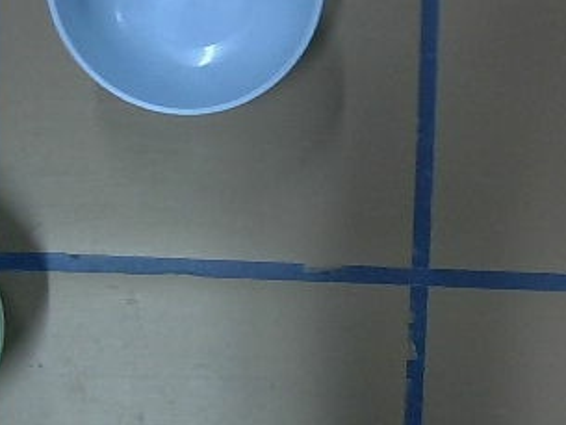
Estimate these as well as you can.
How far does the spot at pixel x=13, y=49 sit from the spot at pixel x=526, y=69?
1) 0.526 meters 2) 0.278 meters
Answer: 2) 0.278 meters
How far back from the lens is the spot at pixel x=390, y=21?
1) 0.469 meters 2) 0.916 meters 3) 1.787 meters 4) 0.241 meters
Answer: 1) 0.469 meters
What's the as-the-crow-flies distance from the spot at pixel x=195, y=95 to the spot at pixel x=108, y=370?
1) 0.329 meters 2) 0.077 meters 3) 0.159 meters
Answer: 3) 0.159 meters
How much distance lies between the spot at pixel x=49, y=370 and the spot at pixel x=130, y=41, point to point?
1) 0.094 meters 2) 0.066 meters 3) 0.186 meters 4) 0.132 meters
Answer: 3) 0.186 meters
